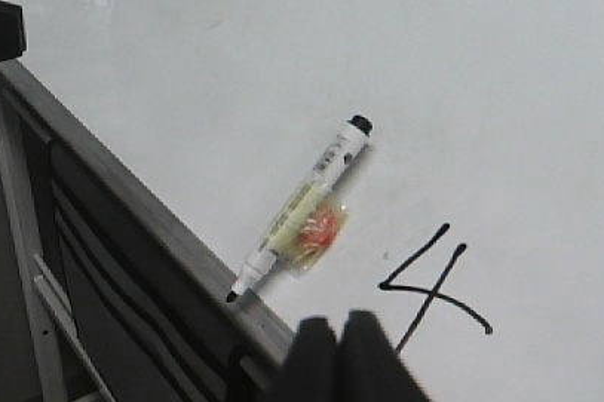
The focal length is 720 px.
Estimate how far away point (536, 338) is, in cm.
33.2
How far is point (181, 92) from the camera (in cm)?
55.3
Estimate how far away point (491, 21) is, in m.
0.424
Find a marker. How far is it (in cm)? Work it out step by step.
Position in the image: (352, 140)
Edge pixels: (230, 301), (366, 120)
Span in pixels = sqrt((366 - 230)^2 + (301 - 120)^2) = 226 px
Real span: about 12.9 cm
Distance = focal length * real span / span in pixels = 720 * 12.9 / 226 = 41.1 cm
